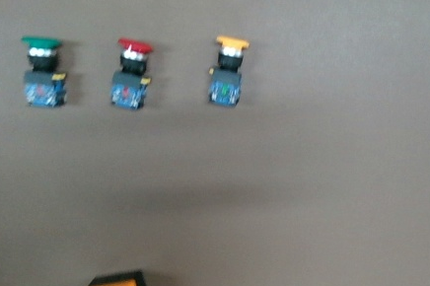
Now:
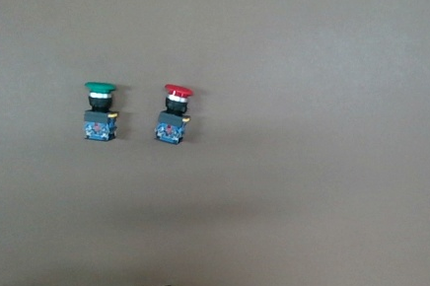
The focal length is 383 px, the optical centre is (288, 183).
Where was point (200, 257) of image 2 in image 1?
[171, 239]
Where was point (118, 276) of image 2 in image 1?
[81, 261]
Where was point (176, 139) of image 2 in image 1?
[134, 104]
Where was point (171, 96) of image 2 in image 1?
[126, 52]
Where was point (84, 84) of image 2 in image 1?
[21, 39]
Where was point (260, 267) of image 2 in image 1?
[239, 249]
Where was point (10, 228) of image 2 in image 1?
out of view
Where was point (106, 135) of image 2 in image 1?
[51, 101]
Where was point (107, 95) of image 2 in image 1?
[51, 52]
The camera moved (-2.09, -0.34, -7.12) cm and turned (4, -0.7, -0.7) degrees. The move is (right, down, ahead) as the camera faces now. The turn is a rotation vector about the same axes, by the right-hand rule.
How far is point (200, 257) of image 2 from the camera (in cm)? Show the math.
In image 1: (171, 239)
Lens distortion: small
Corrected for the turn = (171, 239) rotated by (-4, 0.7, 0.7) degrees = (174, 265)
Disparity in x = 174 - 200 = -26 px
Pixels from centre = 174 - 288 = -114 px
Depth = (focal length * move right - pixels from centre * move ahead) / disparity = (383 * (-2.09) - (-114) * (-7.12)) / (-26) = (-800.47 - 811.68) / (-26) = -1612.15 / (-26) = 62.0 cm
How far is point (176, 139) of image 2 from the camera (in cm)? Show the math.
In image 1: (134, 104)
Lens distortion: small
Corrected for the turn = (134, 104) rotated by (-4, 0.7, 0.7) degrees = (142, 130)
Disparity in x = 142 - 176 = -34 px
Pixels from centre = 142 - 288 = -146 px
Depth = (focal length * move right - pixels from centre * move ahead) / disparity = (383 * (-2.09) - (-146) * (-7.12)) / (-34) = (-800.47 - 1039.52) / (-34) = -1839.99 / (-34) = 54.1 cm
